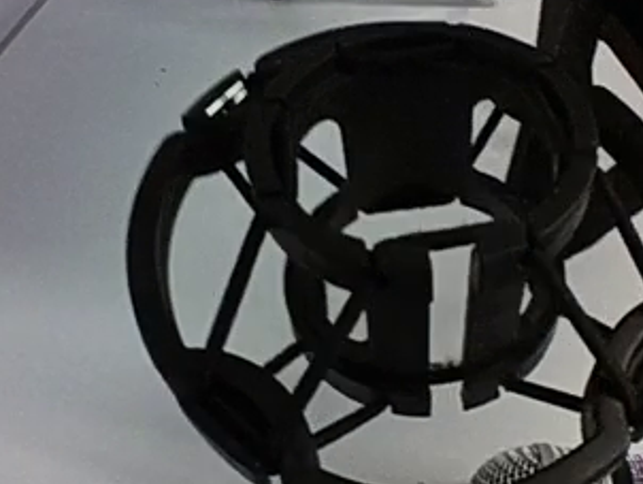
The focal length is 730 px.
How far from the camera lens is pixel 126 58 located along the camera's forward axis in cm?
50.0

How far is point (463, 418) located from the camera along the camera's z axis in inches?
11.97

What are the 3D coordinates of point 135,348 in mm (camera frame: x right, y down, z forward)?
(-90, 53, 345)

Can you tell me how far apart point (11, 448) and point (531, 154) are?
28.1 cm

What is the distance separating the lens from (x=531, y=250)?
11.8 cm

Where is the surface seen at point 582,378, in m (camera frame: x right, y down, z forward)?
(0.116, 0.061, 0.308)

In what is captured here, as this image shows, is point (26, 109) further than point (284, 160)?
Yes

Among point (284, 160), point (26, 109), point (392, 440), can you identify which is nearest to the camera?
point (284, 160)

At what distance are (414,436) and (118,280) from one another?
0.173 metres

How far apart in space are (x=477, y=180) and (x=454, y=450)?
0.187 meters

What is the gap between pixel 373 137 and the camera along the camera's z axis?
13.6 centimetres

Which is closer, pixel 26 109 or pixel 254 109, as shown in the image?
pixel 254 109

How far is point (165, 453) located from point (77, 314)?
9.6cm

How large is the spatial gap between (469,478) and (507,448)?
0.021 metres

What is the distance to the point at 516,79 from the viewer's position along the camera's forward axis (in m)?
0.132

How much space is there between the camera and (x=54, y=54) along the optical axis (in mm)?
516

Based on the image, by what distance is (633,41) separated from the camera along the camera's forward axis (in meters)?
0.154

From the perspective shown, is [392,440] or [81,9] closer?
[392,440]

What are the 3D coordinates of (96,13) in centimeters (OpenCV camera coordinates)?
(-18.0, -18.2, 54.5)

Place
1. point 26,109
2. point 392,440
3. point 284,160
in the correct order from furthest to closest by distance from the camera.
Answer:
point 26,109, point 392,440, point 284,160

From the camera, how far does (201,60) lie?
19.12 inches

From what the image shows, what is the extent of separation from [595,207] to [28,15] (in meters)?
0.556

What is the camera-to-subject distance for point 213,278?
36.6cm
